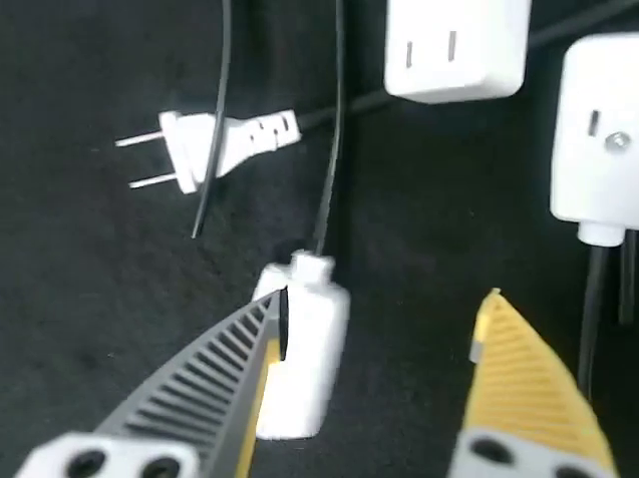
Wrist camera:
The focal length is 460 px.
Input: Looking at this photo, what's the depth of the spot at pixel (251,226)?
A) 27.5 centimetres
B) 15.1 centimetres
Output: B
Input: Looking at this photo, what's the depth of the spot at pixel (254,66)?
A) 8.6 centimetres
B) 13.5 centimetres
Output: B
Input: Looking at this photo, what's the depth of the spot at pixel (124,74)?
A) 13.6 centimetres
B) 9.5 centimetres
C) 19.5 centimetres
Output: A
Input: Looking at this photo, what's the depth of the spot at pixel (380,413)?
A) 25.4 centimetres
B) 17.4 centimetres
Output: B
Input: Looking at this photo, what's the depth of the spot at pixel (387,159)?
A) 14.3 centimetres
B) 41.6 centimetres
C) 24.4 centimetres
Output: A
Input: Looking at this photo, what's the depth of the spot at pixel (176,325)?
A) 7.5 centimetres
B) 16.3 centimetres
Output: B
